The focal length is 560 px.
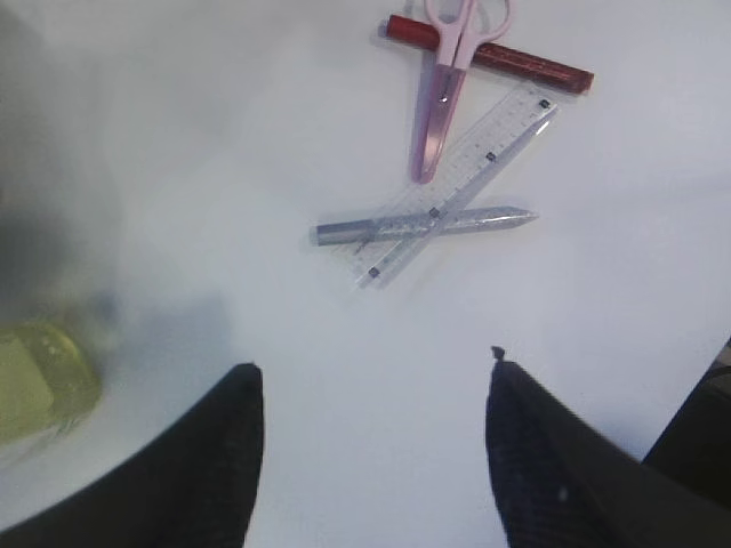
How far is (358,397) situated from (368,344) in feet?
0.102

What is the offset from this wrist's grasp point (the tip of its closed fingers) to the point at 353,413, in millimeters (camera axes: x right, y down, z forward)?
(-10, 59, 201)

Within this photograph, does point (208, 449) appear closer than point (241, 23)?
Yes

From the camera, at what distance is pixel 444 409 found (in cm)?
32.6

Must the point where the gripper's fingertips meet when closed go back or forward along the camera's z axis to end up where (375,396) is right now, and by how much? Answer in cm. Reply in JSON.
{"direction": "forward", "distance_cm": 20.3}

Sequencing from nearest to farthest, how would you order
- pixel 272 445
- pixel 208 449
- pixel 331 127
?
pixel 208 449, pixel 272 445, pixel 331 127

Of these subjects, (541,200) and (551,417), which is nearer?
(551,417)

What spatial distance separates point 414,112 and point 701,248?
0.195 meters

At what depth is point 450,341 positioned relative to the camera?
33.0cm

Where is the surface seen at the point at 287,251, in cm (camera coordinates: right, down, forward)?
(-4.7, -0.2, 32.9)

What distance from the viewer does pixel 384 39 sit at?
348mm

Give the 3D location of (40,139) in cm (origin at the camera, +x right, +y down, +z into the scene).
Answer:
(-18.8, -6.6, 32.6)

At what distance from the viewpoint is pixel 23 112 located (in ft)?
1.074

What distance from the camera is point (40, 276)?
31.8 centimetres

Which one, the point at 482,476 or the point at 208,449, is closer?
the point at 208,449

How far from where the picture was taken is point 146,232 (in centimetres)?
32.5

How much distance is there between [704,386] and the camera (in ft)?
1.112

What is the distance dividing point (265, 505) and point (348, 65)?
0.854 feet

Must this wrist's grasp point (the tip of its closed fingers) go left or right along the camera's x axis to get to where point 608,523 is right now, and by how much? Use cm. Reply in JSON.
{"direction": "right", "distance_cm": 2.6}

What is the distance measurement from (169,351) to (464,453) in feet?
0.583

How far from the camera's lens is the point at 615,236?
0.344 meters

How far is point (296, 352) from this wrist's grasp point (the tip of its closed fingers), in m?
0.209

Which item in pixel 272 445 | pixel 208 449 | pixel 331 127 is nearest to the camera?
pixel 208 449

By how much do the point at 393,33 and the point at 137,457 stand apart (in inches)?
12.20

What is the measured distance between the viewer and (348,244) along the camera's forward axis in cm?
33.2

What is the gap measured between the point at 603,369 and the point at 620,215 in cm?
9.4

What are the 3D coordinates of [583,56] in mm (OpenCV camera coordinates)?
(136, -125, 356)
